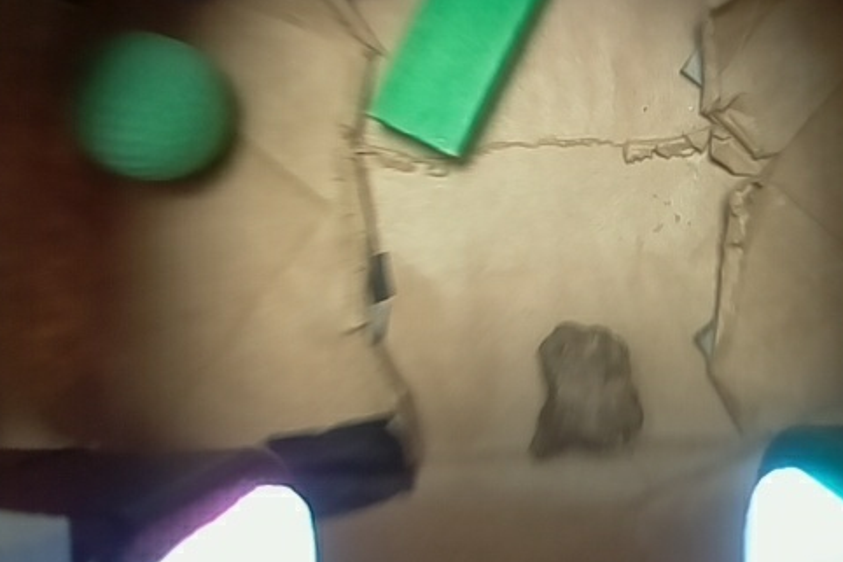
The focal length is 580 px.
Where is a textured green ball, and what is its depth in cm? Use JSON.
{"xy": [154, 102], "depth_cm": 14.9}
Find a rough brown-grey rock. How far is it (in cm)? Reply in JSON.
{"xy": [593, 412], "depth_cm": 14.8}
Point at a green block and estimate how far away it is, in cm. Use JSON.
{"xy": [446, 76], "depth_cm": 16.0}
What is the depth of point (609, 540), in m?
0.171
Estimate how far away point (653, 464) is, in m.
0.171
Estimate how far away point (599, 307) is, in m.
0.173
